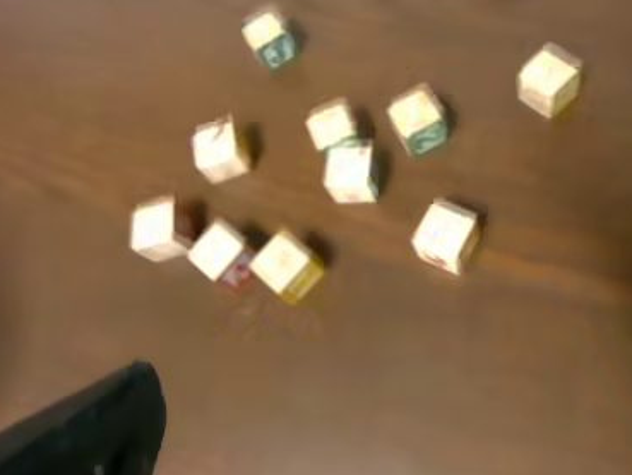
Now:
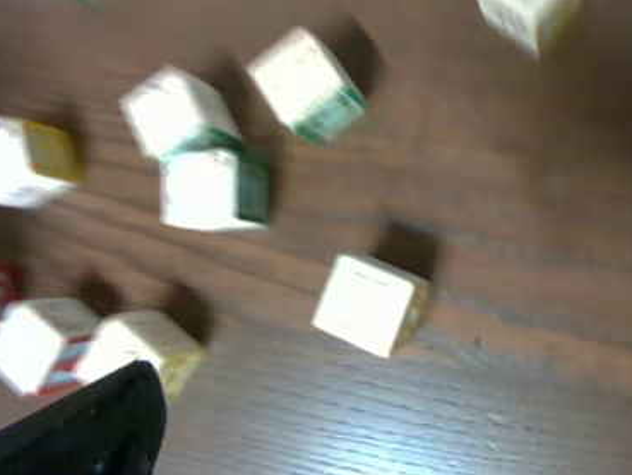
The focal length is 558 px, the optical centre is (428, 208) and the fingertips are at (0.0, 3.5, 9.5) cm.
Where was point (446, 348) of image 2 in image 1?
[487, 275]
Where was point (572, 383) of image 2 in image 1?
[569, 295]
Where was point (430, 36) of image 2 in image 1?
[489, 107]
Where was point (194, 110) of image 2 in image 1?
[349, 125]
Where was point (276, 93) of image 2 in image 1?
[402, 119]
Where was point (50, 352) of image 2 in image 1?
[231, 255]
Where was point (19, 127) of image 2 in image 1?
[233, 126]
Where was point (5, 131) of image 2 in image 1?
[226, 128]
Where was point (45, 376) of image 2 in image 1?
[223, 271]
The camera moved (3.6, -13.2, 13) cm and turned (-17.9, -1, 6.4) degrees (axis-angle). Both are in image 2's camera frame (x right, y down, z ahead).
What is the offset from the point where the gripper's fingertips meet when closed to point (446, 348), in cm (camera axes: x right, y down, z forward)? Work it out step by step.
In image 1: (487, 275)
Lens distortion: small
Without the rotation = (487, 275) rotated by (17.9, 1, -6.4) degrees = (495, 92)
Parallax in y = 92 - 348 = -256 px
Pixels from centre = 92 - 208 = -116 px
Depth = (focal length × move down - pixels from centre × move ahead) / parallax = (558 × (-13.2) - (-116) × 13) / (-256) = (-7365.6 - (-1508)) / (-256) = -5857.6 / (-256) = 22.9 cm
Right of the camera = (x - centre x) × depth / focal length = (446 - 428) × 22.9 / 558 = 0.7 cm
Down from the camera = (y - centre y) × depth / focal length = (348 - 208) × 22.9 / 558 = 5.7 cm
From the fingertips = (right, down, depth) - fingertips = (0.7, 5.7, 22.9) - (0.0, 3.5, 9.5) = (0.7, 2.2, 13.4) cm
Between the fingers? no
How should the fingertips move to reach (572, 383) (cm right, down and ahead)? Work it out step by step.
In image 1: (569, 295)
Lens distortion: small
Without the rotation = (569, 295) rotated by (17.9, 1, -6.4) degrees = (579, 102)
Parallax in y = 102 - 383 = -281 px
Pixels from centre = 102 - 208 = -106 px
Depth = (focal length × move down - pixels from centre × move ahead) / parallax = (558 × (-13.2) - (-106) × 13) / (-281) = (-7365.6 - (-1378)) / (-281) = -5987.6 / (-281) = 21.3 cm
Right of the camera = (x - centre x) × depth / focal length = (572 - 428) × 21.3 / 558 = 5.5 cm
Down from the camera = (y - centre y) × depth / focal length = (383 - 208) × 21.3 / 558 = 6.7 cm
From the fingertips = (right, down, depth) - fingertips = (5.5, 6.7, 21.3) - (0.0, 3.5, 9.5) = (5.5, 3.2, 11.8) cm
Between the fingers? no
